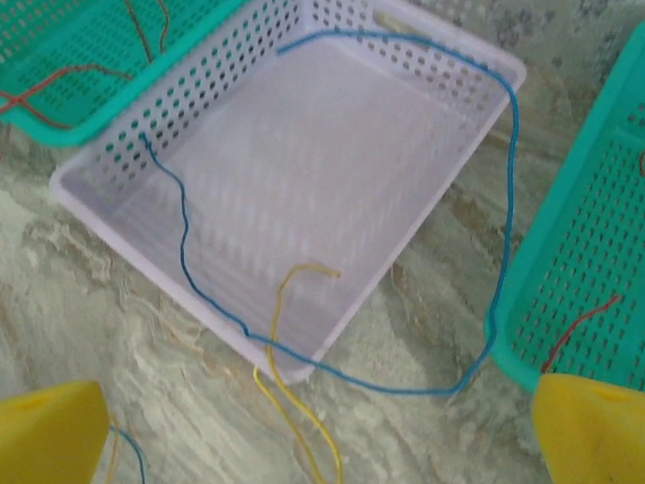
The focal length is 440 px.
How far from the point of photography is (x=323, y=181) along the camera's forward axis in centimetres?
43.0

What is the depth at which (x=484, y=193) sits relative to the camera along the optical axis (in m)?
0.429

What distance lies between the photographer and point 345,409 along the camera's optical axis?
14.04 inches

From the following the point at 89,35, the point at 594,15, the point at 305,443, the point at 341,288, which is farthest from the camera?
the point at 89,35

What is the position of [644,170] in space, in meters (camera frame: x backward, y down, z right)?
(-0.433, -0.071, 0.317)

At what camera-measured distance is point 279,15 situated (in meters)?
0.452

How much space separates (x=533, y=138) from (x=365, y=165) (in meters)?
0.179

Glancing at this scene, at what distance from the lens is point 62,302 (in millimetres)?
387

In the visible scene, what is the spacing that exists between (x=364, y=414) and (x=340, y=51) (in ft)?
1.235

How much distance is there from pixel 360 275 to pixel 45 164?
336mm

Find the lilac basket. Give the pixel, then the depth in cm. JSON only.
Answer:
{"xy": [98, 193], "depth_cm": 38.7}

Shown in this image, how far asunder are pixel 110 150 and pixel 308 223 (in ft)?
0.602

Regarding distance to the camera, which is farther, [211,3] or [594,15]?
[211,3]

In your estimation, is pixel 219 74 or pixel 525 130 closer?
pixel 219 74

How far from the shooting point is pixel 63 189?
13.34 inches

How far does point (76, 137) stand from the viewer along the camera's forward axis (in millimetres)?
327

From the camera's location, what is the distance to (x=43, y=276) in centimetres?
39.5

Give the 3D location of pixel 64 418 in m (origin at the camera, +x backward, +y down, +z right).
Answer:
(-0.080, 0.033, -0.047)
